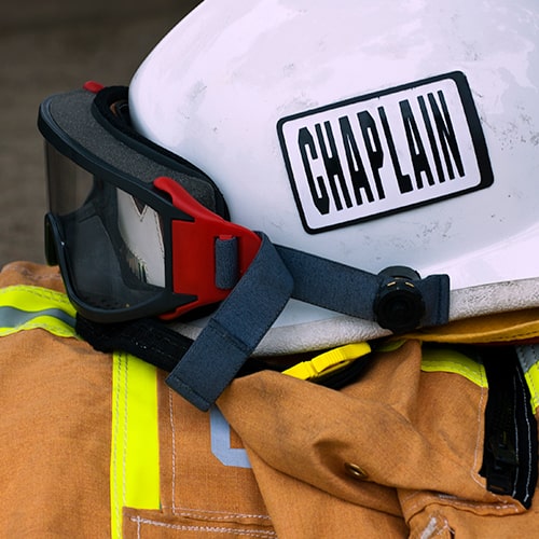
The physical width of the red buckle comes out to 4 cm.
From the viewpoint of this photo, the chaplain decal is 72 cm away.
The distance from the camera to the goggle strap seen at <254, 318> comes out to 71 cm.
